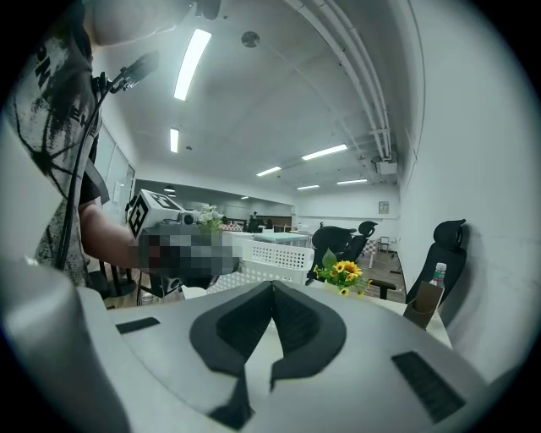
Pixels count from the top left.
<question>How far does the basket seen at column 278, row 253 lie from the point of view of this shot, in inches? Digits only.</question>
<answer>21.7</answer>
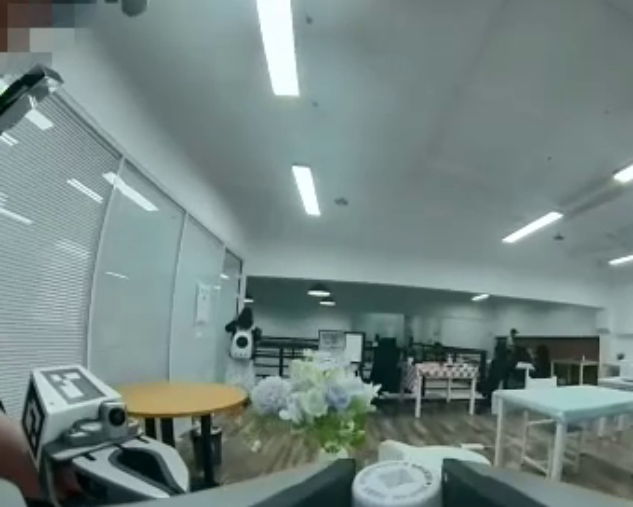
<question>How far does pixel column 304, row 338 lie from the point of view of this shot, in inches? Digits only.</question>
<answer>219.0</answer>
